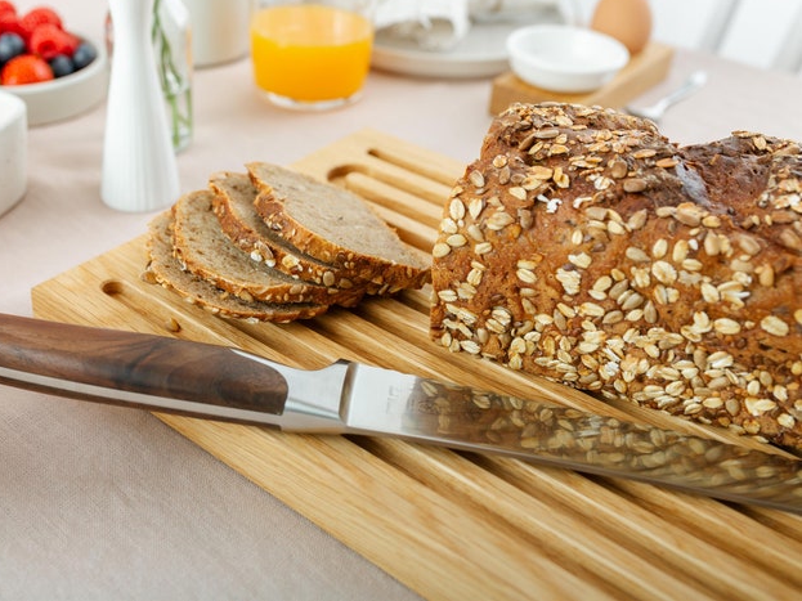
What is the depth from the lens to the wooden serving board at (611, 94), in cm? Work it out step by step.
Edge pixels: (487, 106), (670, 69)
Actual size parallel to the image plane ≈ 12.4 cm
Size in the image = √((670 − 487)² + (106 − 69)²) = 187 px
Focal length ≈ 1360 px
Depth = focal length × actual size / size in the image = 1360 × 12.4 / 187 = 90.2 cm
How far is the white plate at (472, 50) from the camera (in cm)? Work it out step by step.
Edge pixels: (374, 43), (561, 22)
Actual size parallel to the image plane ≈ 13.2 cm
Size in the image = √((561 − 374)² + (43 − 22)²) = 188 px
Depth = focal length × actual size / size in the image = 1360 × 13.2 / 188 = 95.5 cm
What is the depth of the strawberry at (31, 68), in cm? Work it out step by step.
Edge pixels: (0, 77), (52, 70)
Actual size parallel to the image plane ≈ 3.3 cm
Size in the image = √((52 − 0)² + (77 − 70)²) = 52 px
Depth = focal length × actual size / size in the image = 1360 × 3.3 / 52 = 86.3 cm
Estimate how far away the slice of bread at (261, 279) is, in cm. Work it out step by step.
Edge pixels: (174, 204), (324, 310)
Actual size parallel to the image plane ≈ 9.2 cm
Size in the image = √((324 − 174)² + (310 − 204)²) = 184 px
Depth = focal length × actual size / size in the image = 1360 × 9.2 / 184 = 68.0 cm
